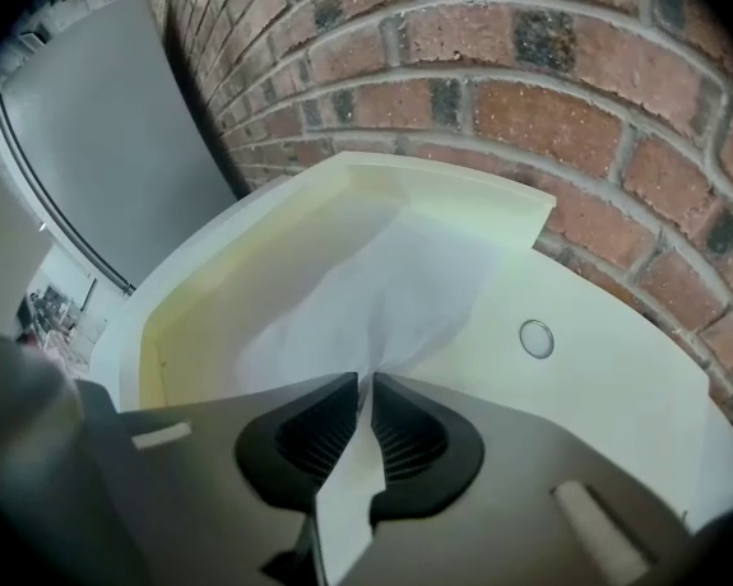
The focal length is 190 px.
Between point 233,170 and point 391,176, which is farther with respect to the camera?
point 233,170

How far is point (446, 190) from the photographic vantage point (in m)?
0.161

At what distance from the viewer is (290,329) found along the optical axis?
149 millimetres

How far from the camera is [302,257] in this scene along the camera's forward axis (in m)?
0.179

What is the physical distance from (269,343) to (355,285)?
0.085 meters

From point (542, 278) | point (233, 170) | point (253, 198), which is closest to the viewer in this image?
point (542, 278)

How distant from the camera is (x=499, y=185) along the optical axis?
0.127 m

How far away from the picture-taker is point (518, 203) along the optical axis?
4.91 inches

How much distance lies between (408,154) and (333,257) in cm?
13.4

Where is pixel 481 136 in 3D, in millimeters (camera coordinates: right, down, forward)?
(93, -126, 114)

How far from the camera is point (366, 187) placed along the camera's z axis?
204 millimetres

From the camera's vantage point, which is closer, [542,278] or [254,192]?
[542,278]

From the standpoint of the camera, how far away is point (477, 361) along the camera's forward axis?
112mm

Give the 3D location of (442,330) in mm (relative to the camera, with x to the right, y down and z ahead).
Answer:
(53, 27, 128)

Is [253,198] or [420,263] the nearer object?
[420,263]

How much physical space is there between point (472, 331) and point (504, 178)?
130mm

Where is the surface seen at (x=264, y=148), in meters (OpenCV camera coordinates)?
(-0.235, -0.328, 0.343)

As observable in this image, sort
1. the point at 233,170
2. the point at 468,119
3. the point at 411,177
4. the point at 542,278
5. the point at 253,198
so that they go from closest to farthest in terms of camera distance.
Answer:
the point at 468,119 < the point at 542,278 < the point at 411,177 < the point at 253,198 < the point at 233,170

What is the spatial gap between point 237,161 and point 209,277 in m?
0.649

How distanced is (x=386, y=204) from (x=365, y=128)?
0.308 ft

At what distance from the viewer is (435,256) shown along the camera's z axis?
16.4cm

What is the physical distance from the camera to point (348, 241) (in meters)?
0.187

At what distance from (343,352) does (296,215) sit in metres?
0.143
